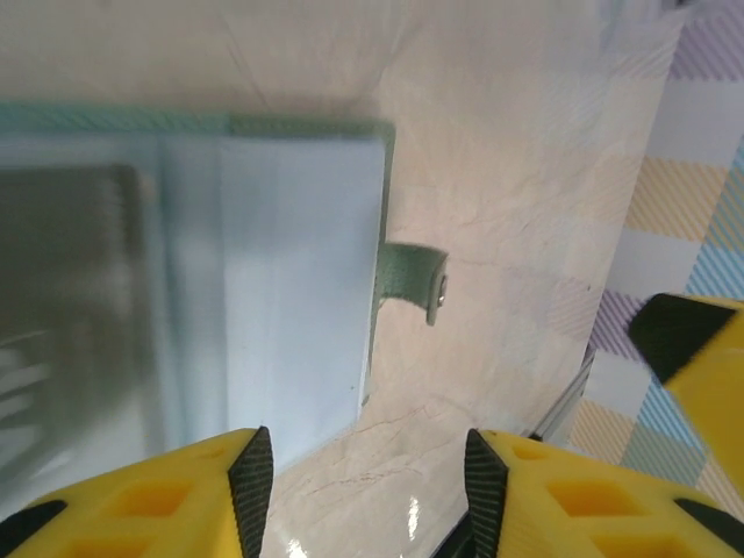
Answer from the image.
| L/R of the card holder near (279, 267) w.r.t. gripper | left |
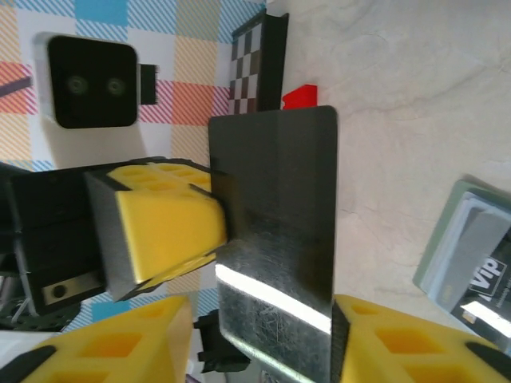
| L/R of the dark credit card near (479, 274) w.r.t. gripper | right |
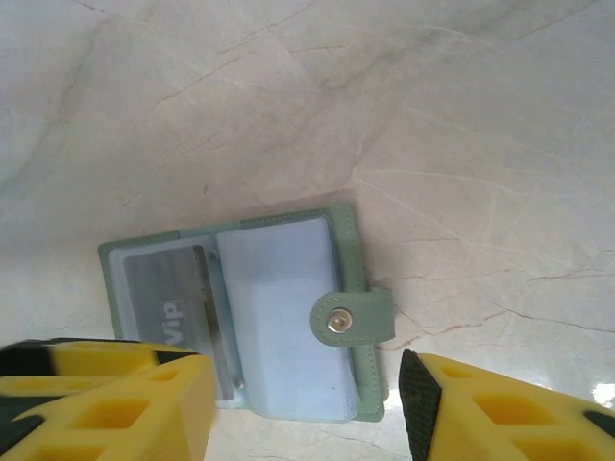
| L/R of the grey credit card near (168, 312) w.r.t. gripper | left |
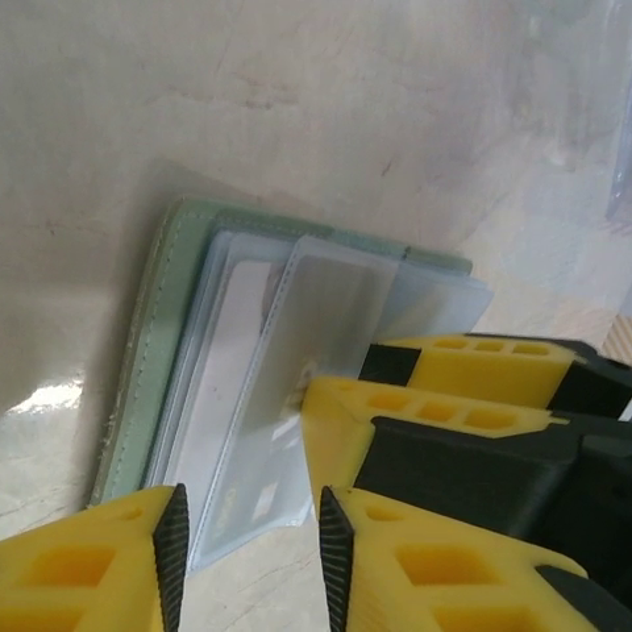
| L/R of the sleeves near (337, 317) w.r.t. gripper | right |
